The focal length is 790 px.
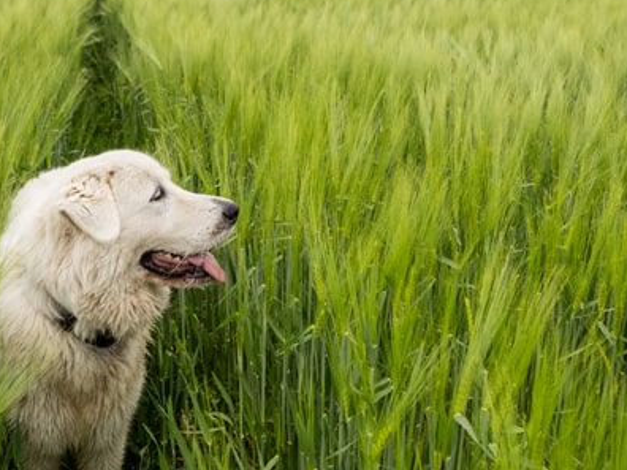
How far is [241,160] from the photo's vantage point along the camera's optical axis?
2514mm

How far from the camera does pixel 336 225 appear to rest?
199cm

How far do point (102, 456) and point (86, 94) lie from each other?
451cm

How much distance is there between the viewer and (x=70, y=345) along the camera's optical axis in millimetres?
1656

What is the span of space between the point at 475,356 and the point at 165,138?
223 centimetres

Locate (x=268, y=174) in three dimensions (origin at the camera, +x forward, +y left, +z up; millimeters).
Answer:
(2157, 133, 165)

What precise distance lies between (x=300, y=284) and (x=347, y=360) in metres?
0.50

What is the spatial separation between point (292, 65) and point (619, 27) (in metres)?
3.01

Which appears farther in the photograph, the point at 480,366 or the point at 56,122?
the point at 56,122

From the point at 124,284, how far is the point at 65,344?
19 cm

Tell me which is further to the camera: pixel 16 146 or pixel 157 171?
pixel 16 146

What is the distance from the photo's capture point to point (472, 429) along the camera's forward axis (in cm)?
124

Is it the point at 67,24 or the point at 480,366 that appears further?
the point at 67,24

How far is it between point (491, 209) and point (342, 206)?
36 cm

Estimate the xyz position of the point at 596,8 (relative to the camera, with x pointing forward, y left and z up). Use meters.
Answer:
(8.55, -2.71, 2.29)

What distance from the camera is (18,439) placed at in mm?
1629

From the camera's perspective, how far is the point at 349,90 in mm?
3209

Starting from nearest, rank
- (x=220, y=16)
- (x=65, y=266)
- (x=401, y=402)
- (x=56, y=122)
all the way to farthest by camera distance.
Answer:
(x=401, y=402) → (x=65, y=266) → (x=56, y=122) → (x=220, y=16)

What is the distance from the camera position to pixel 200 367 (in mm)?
2069

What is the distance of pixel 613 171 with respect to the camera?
219 centimetres

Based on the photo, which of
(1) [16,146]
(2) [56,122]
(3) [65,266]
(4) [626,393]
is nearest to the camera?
(4) [626,393]

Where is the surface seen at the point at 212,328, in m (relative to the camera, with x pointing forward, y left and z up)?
(2.08, 0.27, -0.24)

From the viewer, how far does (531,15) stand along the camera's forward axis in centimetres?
759
